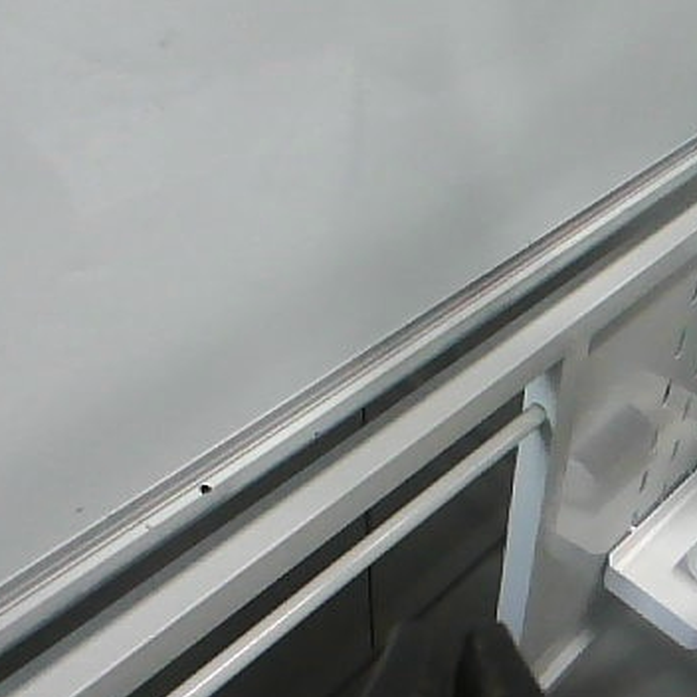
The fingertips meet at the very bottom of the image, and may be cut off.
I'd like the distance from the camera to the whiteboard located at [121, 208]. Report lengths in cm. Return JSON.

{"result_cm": 21.6}

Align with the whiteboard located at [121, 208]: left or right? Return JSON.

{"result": "left"}

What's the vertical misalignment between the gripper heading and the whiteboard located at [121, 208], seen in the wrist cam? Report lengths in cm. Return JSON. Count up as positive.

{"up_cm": 3.9}

